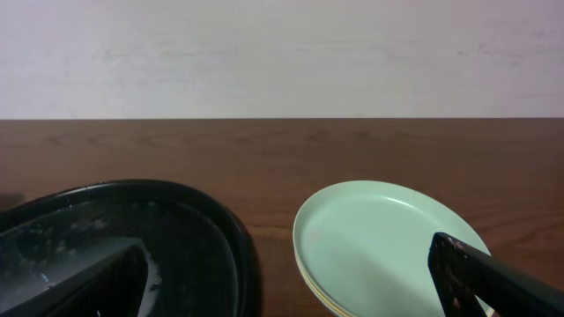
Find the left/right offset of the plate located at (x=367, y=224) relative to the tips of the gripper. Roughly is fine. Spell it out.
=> Right ten centimetres
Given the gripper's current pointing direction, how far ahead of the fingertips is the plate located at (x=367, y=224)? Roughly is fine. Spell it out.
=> Twenty centimetres
